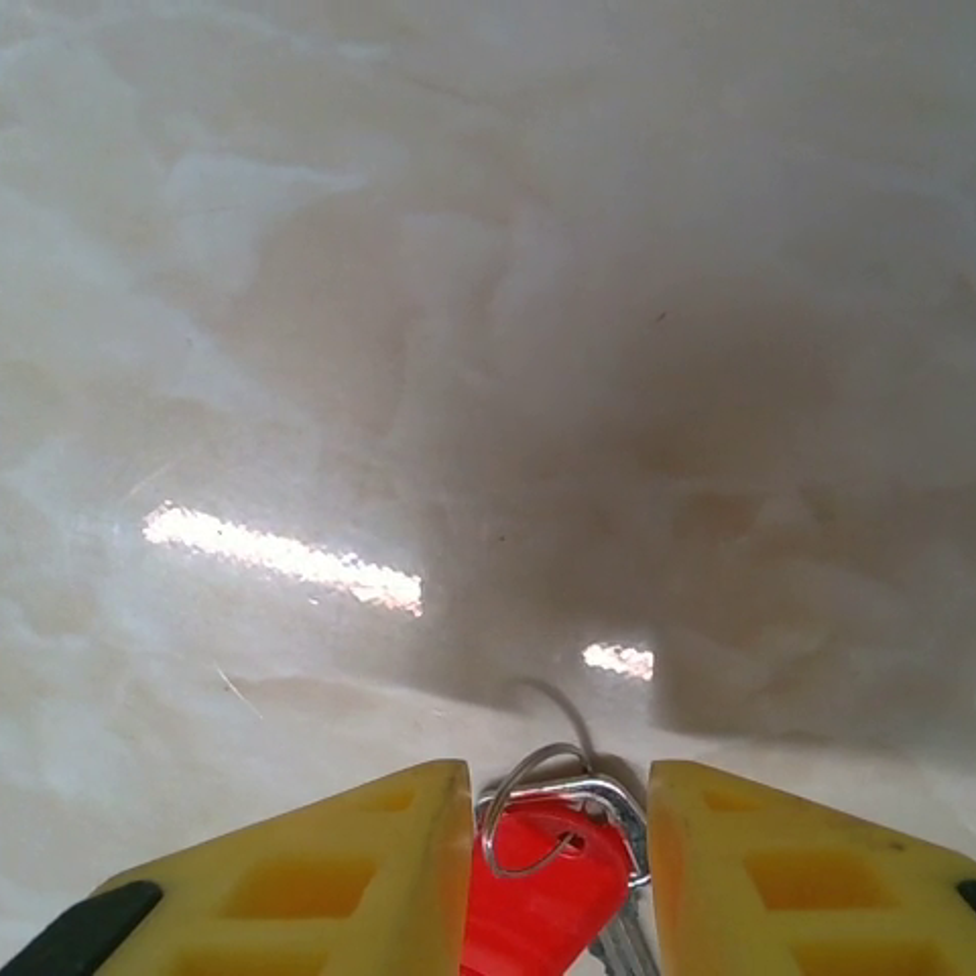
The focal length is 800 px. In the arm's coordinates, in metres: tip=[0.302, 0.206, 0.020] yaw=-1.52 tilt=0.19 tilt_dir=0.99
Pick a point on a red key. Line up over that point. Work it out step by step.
Red key: at (547, 895)
Spot straight below the gripper: (575, 733)
Offset right in the image ≈ -0.003 m
Offset up in the image ≈ -0.022 m
Image right, in the arm's axes = (cos(yaw), sin(yaw)) = (cos(-1.52), sin(-1.52)) = (0.051, -0.999)
Image up, in the arm's axes = (-sin(yaw), cos(yaw)) = (0.999, 0.051)
Move = offset right × image right + offset up × image up = -0.003 × (0.051, -0.999) + (-0.022) × (0.999, 0.051) = (-0.022, 0.002) m
Goal = tip + move = (0.302, 0.206) + (-0.022, 0.002) = (0.280, 0.208) m
Length of the move = √((-0.022)² + 0.002²) = 0.022 m
Lined up to begin with (within 0.02 m)? 0.022 ≥ 0.02, so no
